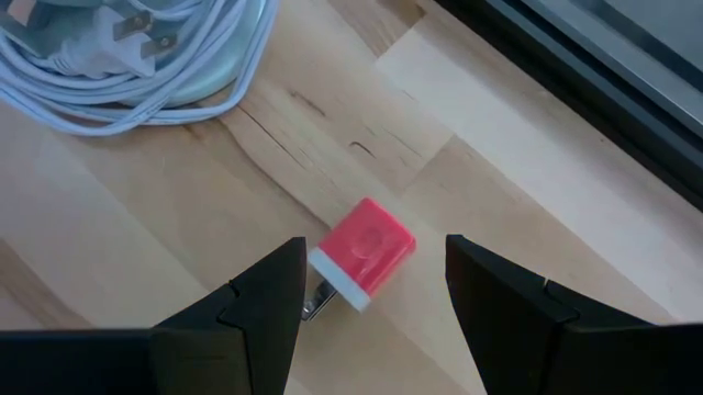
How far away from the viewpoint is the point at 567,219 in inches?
6.48

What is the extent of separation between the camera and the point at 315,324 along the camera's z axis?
0.491ft

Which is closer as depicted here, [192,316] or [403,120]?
[192,316]

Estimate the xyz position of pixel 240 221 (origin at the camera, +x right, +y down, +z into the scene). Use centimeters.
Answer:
(-4.8, 1.2, 15.7)

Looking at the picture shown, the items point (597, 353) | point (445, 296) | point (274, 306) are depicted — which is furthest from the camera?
point (445, 296)

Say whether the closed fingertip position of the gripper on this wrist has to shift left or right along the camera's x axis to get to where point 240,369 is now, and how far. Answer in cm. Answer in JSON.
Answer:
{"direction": "left", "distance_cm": 2.8}

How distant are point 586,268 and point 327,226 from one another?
0.388 feet

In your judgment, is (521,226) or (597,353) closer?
(597,353)

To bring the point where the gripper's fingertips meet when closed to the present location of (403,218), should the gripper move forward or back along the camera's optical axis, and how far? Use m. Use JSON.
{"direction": "forward", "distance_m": 0.052}

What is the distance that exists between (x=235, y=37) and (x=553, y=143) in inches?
6.13

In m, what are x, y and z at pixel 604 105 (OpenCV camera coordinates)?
(0.119, -0.041, 0.164)

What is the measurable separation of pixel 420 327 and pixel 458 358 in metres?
0.02

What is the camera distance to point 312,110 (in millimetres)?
171

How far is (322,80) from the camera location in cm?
17.4

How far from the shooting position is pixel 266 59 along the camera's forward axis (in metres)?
0.17

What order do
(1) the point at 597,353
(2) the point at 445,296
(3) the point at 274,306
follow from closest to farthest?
(1) the point at 597,353
(3) the point at 274,306
(2) the point at 445,296

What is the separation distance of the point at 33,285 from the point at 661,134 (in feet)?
0.91

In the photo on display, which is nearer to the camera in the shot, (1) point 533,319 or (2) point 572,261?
(1) point 533,319

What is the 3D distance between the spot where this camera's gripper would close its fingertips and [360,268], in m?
0.02

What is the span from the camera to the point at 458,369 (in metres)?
0.15

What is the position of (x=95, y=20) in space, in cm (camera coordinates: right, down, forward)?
(-9.2, -6.3, 12.8)

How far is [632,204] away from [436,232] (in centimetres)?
9.6

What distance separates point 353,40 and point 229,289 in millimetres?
147

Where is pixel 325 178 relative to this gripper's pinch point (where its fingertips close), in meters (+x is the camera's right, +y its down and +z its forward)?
(-0.021, -0.026, 0.054)

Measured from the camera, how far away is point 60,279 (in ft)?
0.49

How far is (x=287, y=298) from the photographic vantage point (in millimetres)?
83

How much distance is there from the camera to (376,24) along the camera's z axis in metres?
0.18
